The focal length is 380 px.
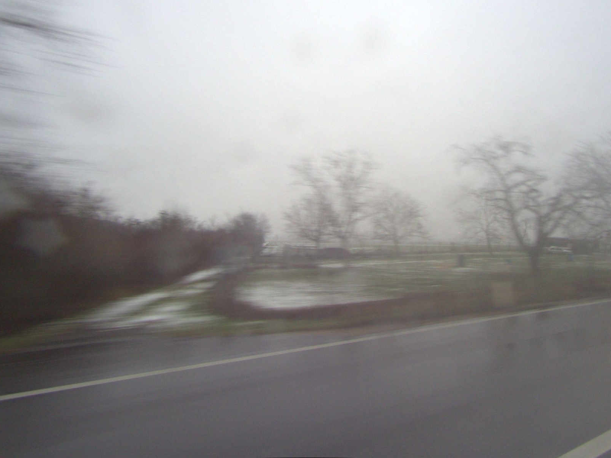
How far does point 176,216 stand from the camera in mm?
20927

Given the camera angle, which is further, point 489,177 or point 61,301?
point 489,177

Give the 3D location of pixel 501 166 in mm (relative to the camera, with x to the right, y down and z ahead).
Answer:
(13541, -4106, 25803)

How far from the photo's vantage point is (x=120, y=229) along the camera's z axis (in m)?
14.1

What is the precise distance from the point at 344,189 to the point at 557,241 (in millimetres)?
60435

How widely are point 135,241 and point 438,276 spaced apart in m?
17.0

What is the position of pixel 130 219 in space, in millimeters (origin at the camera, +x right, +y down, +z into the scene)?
(-7717, -388, 16682)

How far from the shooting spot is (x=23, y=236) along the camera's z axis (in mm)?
9614

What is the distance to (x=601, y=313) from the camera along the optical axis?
7.30 meters

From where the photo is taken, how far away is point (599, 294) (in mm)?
10631

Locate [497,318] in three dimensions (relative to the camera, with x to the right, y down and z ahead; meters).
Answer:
(4.66, 2.08, 9.07)

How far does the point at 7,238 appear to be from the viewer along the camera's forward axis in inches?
363

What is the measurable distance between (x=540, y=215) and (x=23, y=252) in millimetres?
26116

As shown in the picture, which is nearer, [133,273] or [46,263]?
[46,263]

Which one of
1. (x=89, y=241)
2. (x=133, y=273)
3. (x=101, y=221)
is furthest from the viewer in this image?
(x=133, y=273)

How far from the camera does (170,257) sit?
21.1 metres

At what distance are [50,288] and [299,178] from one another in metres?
20.0

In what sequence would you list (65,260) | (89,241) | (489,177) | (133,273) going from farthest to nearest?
1. (489,177)
2. (133,273)
3. (89,241)
4. (65,260)

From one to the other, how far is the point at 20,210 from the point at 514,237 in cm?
2686

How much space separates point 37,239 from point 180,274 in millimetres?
13056

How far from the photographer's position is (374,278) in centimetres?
2166

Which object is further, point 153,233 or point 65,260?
point 153,233

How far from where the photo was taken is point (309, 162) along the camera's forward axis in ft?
93.9
